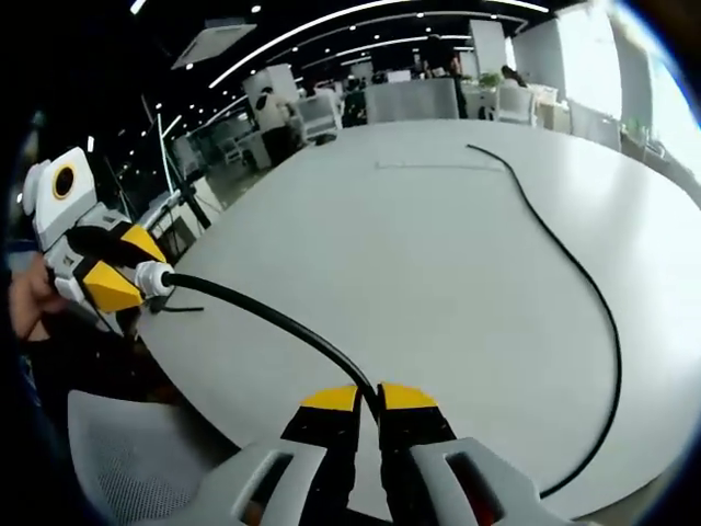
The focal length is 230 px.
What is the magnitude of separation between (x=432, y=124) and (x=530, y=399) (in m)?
0.977

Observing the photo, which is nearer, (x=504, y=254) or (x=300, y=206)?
(x=504, y=254)

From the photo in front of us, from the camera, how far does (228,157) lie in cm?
364.1

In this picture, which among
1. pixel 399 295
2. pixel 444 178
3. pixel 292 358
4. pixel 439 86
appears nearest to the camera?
pixel 292 358

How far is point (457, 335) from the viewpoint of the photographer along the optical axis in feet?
0.649

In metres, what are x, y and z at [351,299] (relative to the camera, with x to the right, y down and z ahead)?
(-0.011, 0.031, 0.261)

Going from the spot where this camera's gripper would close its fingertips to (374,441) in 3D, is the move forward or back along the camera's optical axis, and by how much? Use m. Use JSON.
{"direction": "forward", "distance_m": 0.025}

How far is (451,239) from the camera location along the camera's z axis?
28.8 centimetres

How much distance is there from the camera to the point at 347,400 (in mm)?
83

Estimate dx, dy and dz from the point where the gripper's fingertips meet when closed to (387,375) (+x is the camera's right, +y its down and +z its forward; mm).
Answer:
(19, 29, 65)

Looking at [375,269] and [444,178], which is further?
[444,178]

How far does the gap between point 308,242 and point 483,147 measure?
1.755 feet

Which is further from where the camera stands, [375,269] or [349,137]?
[349,137]

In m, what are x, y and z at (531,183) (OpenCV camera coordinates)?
(0.335, -0.175, 0.340)

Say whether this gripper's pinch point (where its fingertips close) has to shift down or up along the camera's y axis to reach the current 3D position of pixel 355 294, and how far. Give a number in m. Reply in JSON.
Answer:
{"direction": "up", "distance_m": 0.037}

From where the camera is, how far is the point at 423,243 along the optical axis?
29.5 cm

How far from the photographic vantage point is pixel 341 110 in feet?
7.678

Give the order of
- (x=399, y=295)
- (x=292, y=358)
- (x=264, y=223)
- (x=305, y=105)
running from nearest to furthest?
(x=292, y=358)
(x=399, y=295)
(x=264, y=223)
(x=305, y=105)

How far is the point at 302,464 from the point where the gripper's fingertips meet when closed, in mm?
85

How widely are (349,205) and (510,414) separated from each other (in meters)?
0.396

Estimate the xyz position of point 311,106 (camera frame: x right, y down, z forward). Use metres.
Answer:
(-0.579, -1.946, 2.175)

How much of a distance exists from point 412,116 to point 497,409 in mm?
1152

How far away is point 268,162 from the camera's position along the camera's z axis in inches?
140.30

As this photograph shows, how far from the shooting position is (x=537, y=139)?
20.62 inches

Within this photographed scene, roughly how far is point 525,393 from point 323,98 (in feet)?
9.639

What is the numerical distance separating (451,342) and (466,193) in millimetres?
278

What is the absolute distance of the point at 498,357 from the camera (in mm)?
170
